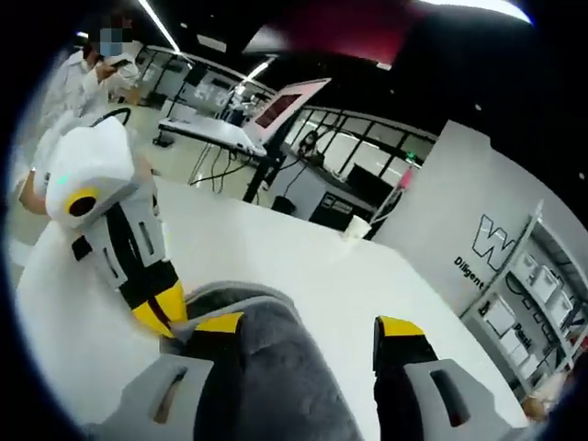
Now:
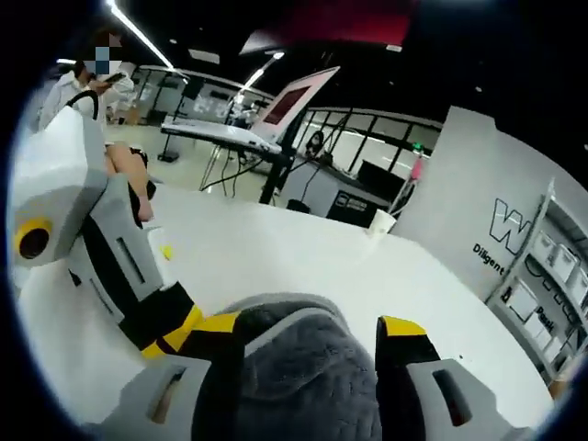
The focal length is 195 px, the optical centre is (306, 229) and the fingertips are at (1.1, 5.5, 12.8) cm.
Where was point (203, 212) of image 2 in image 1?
[193, 207]
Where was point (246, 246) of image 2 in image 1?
[225, 241]
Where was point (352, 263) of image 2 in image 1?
[320, 264]
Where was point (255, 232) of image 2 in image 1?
[234, 229]
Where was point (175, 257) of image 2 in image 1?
[171, 244]
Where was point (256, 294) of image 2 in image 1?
[223, 280]
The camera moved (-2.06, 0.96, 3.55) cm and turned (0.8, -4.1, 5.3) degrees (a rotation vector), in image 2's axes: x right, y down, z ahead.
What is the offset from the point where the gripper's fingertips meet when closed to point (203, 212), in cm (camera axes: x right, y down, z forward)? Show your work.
Match in image 1: (193, 207)
Lens distortion: too large to triangulate
Estimated depth ≈ 29.5 cm
Right of the camera ≈ -17.4 cm
Down from the camera ≈ -2.8 cm
From the fingertips = (right, down, depth) − fingertips = (-17.4, -2.8, 29.5) − (1.1, 5.5, 12.8) = (-18.5, -8.3, 16.7) cm
Is that point where the fingertips would close? no
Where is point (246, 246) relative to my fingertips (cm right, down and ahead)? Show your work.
Match in image 1: (225, 241)
Lens distortion: small
With the camera's turn undone = (225, 241) rotated by (-0.8, 4.1, -5.3) degrees = (242, 250)
Disparity in x = 242 − 246 = -4 px, too small to triangulate
Estimated depth ≈ 27.1 cm
Right of the camera ≈ -8.6 cm
Down from the camera ≈ 2.5 cm
From the fingertips = (right, down, depth) − fingertips = (-8.6, 2.5, 27.1) − (1.1, 5.5, 12.8) = (-9.7, -3.0, 14.3) cm
Is that point where the fingertips would close? no
